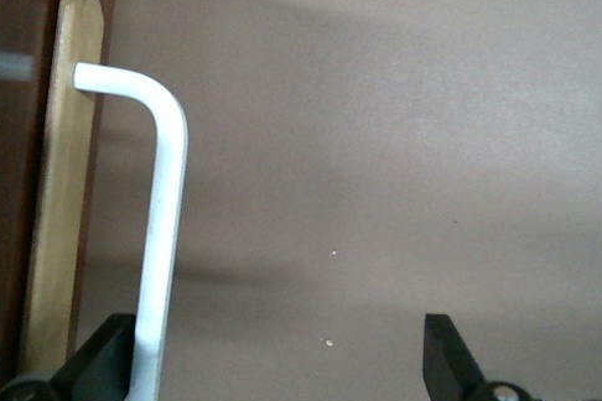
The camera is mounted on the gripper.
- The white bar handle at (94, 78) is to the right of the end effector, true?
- No.
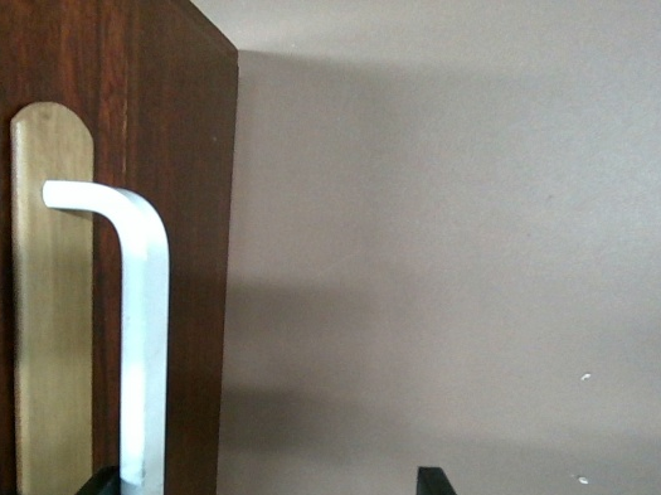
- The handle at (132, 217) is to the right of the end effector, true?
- No.
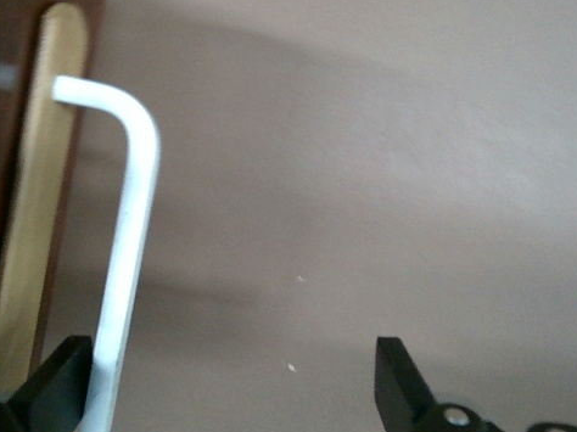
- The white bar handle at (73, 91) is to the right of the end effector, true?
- No.
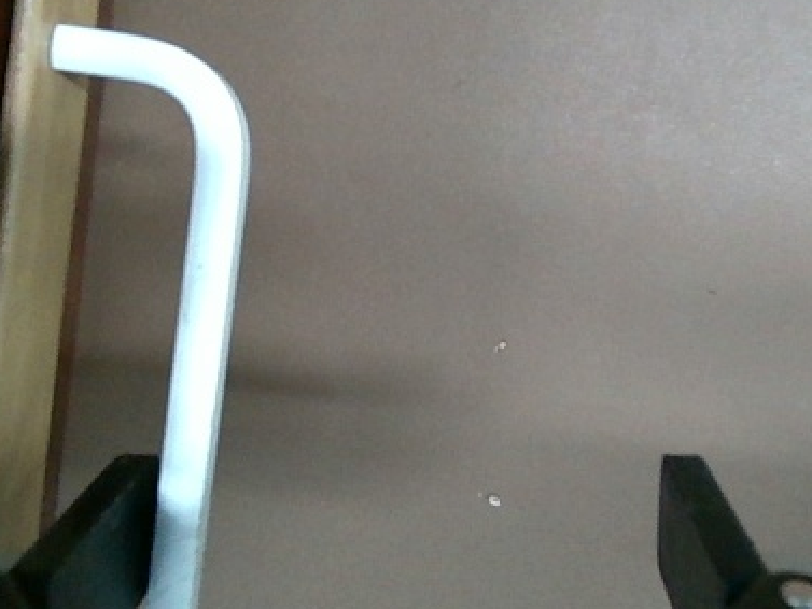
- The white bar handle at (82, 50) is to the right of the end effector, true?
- No.
